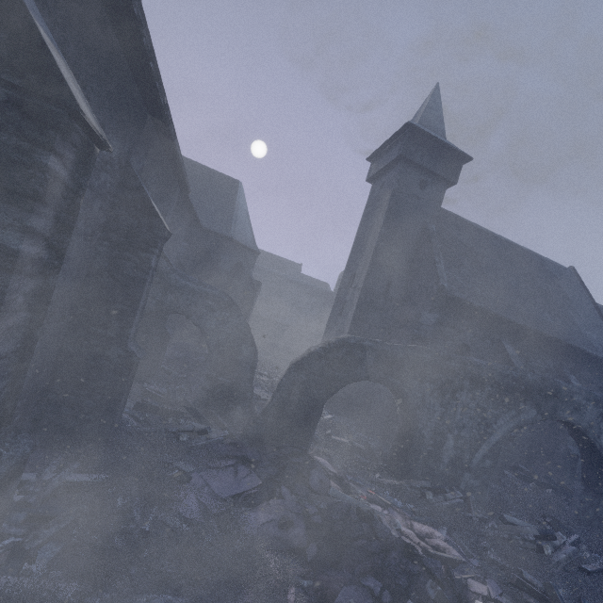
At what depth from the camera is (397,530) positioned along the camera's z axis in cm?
631

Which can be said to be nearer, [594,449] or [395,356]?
[395,356]

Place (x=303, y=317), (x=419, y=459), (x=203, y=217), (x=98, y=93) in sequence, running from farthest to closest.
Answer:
1. (x=303, y=317)
2. (x=203, y=217)
3. (x=419, y=459)
4. (x=98, y=93)

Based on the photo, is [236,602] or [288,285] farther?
[288,285]

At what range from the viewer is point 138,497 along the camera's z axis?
16.5 ft

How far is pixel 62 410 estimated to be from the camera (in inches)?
238

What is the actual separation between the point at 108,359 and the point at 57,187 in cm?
481

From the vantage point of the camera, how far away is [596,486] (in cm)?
1065

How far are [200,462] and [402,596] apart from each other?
4472 mm

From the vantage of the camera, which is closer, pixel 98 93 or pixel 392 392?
pixel 98 93

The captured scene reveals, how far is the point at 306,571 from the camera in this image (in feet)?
16.0

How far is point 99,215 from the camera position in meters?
5.80

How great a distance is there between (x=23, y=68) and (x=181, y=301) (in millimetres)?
7379

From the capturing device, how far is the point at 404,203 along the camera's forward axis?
16.1 metres

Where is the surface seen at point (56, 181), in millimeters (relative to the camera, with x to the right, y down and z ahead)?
(-1938, -949, 2381)

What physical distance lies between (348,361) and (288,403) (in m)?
2.09

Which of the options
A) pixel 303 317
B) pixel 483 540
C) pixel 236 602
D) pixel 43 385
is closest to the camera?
pixel 236 602

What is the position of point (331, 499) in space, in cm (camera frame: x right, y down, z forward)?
(64, 428, 650)

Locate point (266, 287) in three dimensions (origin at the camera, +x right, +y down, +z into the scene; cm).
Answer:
(-445, -172, 3794)

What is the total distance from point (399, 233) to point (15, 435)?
16.1 metres

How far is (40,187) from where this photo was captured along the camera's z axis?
2.23m

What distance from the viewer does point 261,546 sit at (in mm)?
5129

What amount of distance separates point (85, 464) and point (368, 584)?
5271 mm
